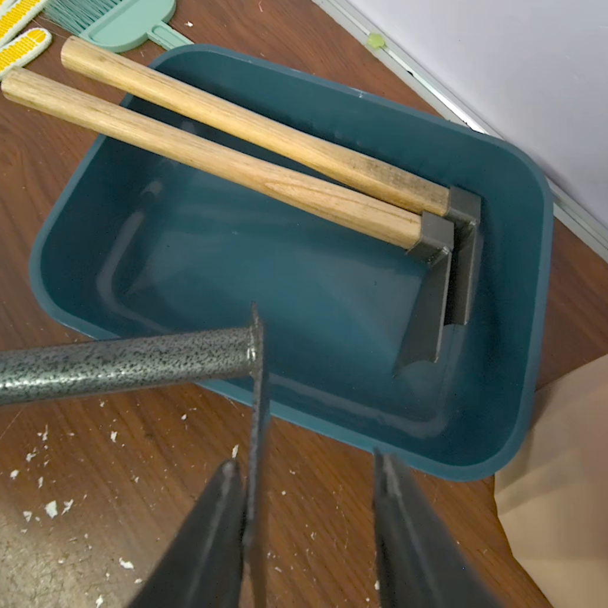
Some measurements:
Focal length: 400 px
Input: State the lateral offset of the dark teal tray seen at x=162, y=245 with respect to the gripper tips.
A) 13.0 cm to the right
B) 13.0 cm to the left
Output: B) 13.0 cm to the left
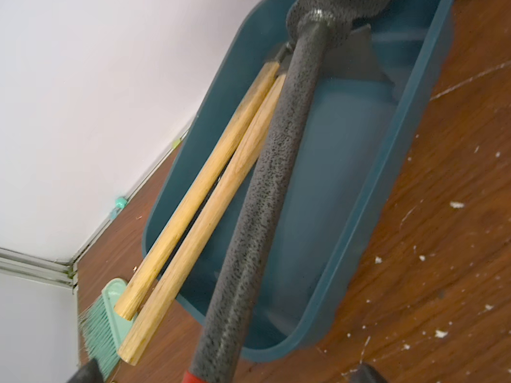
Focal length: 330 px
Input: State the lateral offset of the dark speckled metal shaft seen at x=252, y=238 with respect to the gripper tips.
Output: 1.6 cm to the right
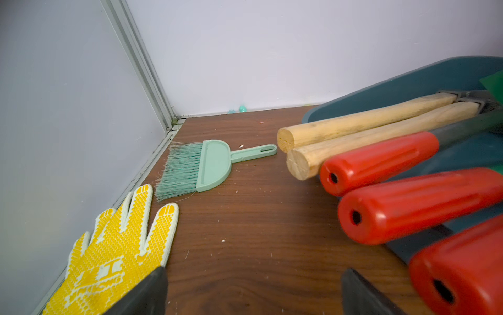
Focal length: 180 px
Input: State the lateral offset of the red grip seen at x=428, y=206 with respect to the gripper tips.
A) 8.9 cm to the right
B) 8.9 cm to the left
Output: A) 8.9 cm to the right
